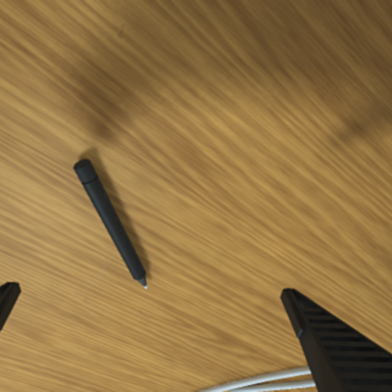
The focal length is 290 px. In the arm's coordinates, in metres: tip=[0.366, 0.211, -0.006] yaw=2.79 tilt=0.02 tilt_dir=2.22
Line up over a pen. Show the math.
Pen: pixel (109, 218)
Going straight down, the gripper lands at: (151, 206)
Error right in the image ~ -0.024 m
Error up in the image ~ -0.002 m
Image right, in the arm's axes = (cos(yaw), sin(yaw)) = (cos(2.79), sin(2.79)) = (-0.939, 0.344)
Image up, in the arm's axes = (-sin(yaw), cos(yaw)) = (-0.344, -0.939)
Move = error right * image right + error up * image up = -0.024 * (-0.939, 0.344) + (-0.002) * (-0.344, -0.939) = (0.023, -0.006) m
Target = tip + move = (0.366, 0.211) + (0.023, -0.006) = (0.389, 0.205) m
Length of the move = sqrt(0.023**2 + (-0.006)**2) = 0.024 m
Lined up before moving (within 0.02 m)? 0.024 >= 0.02, so no
